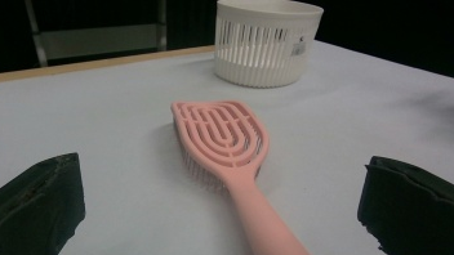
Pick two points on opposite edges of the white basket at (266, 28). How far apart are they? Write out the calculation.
Real span ≈ 13.6 cm
Edge pixels: (215, 41), (310, 45)
Span in the image = √((310 − 215)² + (45 − 41)²) = 95 px
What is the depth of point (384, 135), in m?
0.316
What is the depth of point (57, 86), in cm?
36.8
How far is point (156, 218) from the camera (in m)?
0.197
